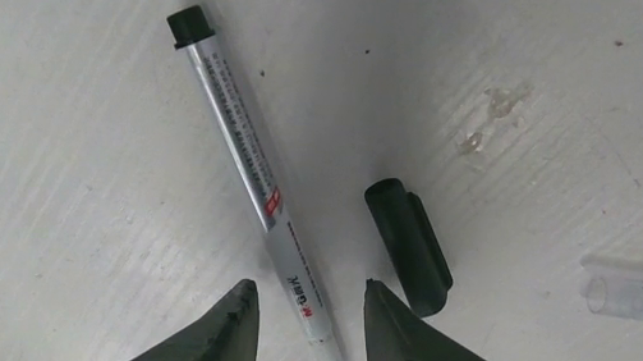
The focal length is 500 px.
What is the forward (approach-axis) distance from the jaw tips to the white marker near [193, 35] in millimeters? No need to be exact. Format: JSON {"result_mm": 31}
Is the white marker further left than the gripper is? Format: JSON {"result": true}
